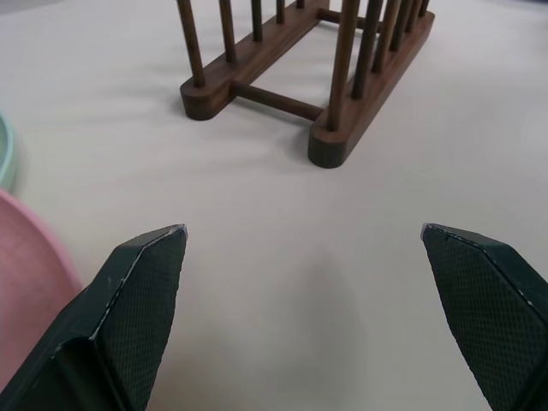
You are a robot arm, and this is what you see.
Kindly provide the distance between the surface at <282, 326> and the surface at <156, 127>. In mm, please. Digits only. 162
Compute the norm of the vector from the surface at <453, 233> to the surface at <279, 394>. In mm, please. Digits only. 82
What is the Euclidean distance between the surface at <149, 106> and the surface at <456, 247>? In mm, please. Digits only. 227
please estimate depth for the surface at <149, 106>
In mm, please. Digits only. 246
camera distance: the surface at <456, 247> less than the surface at <279, 394>? Yes or no? Yes.
Camera distance of the surface at <282, 326>? In mm, please. Digits only. 138
